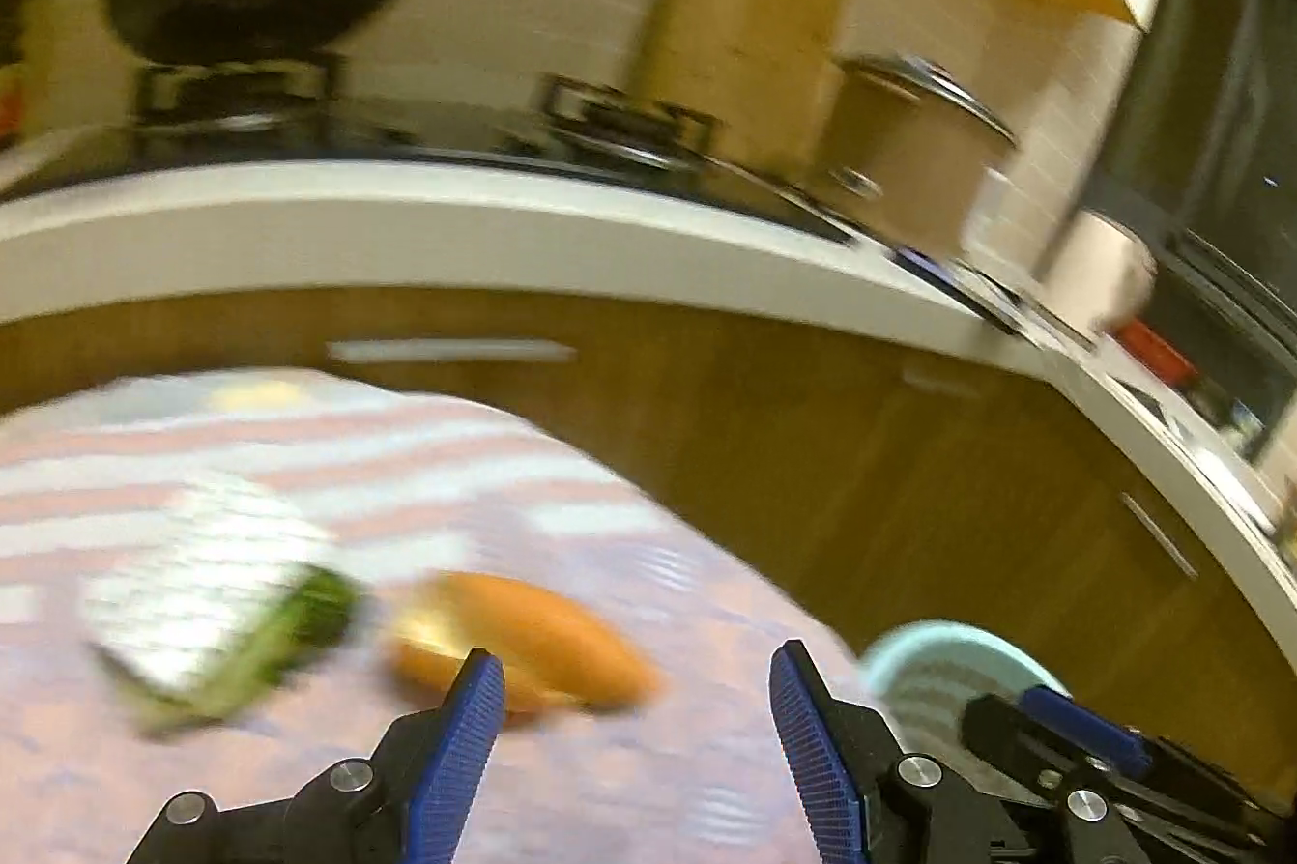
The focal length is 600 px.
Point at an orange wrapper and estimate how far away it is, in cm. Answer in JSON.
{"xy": [536, 641], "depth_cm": 19.3}
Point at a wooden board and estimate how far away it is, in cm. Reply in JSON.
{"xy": [749, 17], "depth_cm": 66.3}
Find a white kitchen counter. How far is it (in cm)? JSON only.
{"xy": [449, 230], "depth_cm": 28.0}
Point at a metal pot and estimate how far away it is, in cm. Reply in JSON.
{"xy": [923, 133], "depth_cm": 53.8}
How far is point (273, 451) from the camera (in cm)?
24.2
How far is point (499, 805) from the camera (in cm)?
17.5
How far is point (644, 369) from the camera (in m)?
0.42
